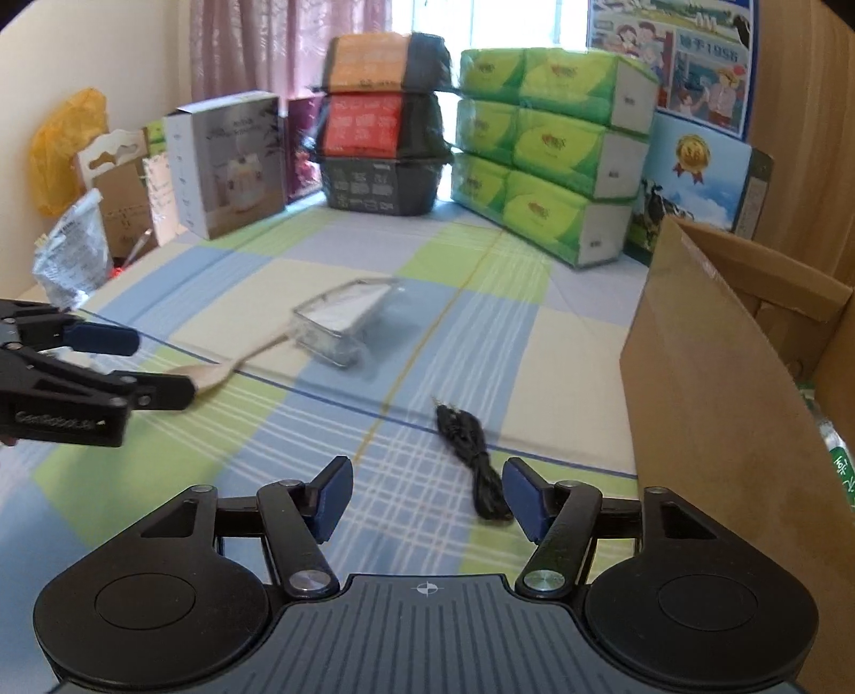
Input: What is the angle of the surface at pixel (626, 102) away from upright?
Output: 1°
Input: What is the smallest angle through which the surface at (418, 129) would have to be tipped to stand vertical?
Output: 9°
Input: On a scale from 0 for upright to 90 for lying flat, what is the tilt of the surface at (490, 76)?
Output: 2°
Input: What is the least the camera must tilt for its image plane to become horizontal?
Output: 52°
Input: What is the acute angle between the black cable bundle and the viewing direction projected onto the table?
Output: 21°
